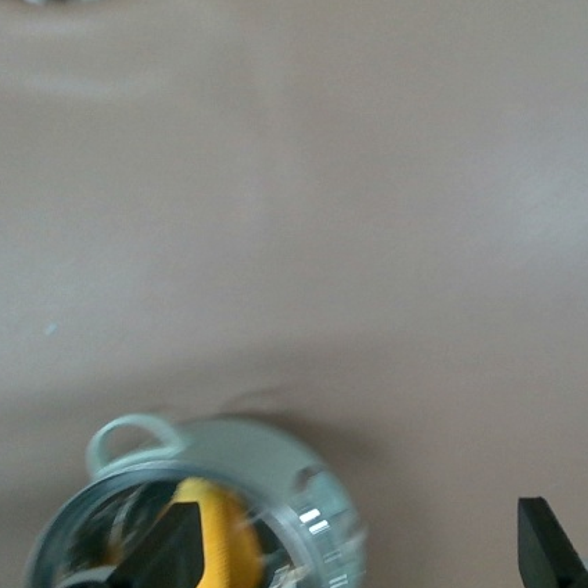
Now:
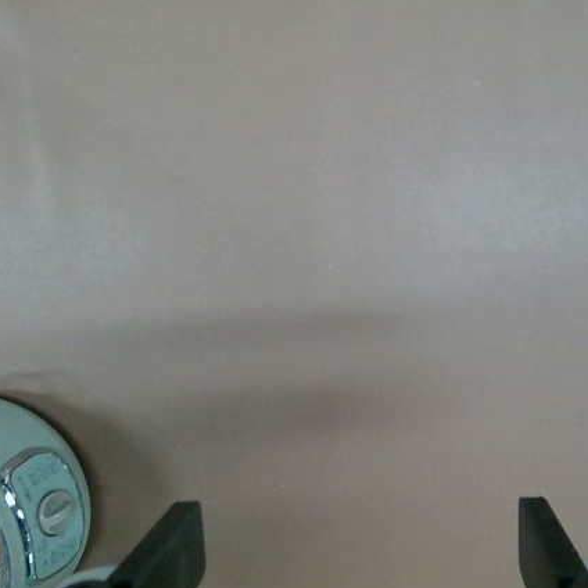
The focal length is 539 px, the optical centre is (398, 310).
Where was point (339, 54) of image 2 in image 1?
[585, 4]
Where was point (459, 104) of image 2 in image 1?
out of view
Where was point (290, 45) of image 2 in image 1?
[531, 0]
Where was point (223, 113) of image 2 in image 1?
[464, 80]
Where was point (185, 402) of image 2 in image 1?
[442, 402]
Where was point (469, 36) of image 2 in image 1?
out of view
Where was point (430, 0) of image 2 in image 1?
out of view
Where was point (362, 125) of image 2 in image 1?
out of view
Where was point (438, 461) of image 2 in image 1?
out of view
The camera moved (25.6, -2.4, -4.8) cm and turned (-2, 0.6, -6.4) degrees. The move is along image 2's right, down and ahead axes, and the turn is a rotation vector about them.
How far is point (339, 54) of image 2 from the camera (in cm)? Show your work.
Match in image 1: (585, 4)
Lens distortion: small
Corrected for the turn = (585, 4) rotated by (2, -0.6, 6.4) degrees = (617, 3)
Parallax in x = 617 - 339 = 278 px
Pixels from centre = 617 - 398 = 219 px
Depth = (focal length * move right - pixels from centre * move ahead) / parallax = (539 * 25.6 - 219 * (-4.8)) / 278 = (13798.4 - (-1051.2)) / 278 = 14849.6 / 278 = 53.4 cm
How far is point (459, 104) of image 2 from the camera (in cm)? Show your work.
Match in image 1: out of view, so can't triangulate
Estimated depth ~ 52.9 cm
